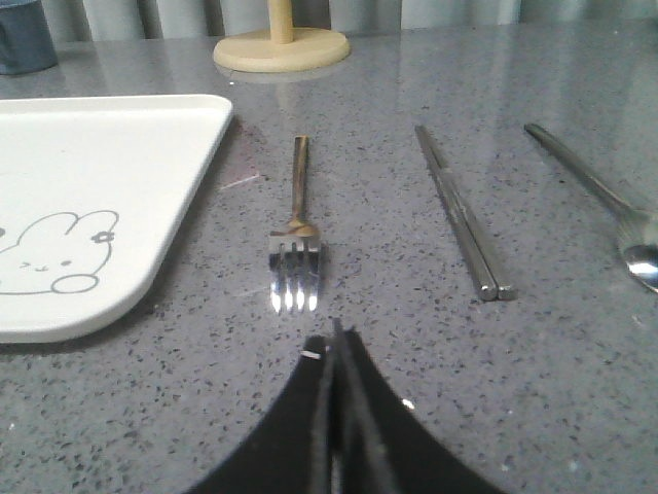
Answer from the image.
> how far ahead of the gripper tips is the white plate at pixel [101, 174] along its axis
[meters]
~0.217 meters
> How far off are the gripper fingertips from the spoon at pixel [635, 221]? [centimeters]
~19.7 centimeters
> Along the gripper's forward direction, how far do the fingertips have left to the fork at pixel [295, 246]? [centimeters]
~12.0 centimeters
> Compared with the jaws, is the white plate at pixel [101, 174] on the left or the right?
Left
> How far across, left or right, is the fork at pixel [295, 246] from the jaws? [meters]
Left 0.018 meters
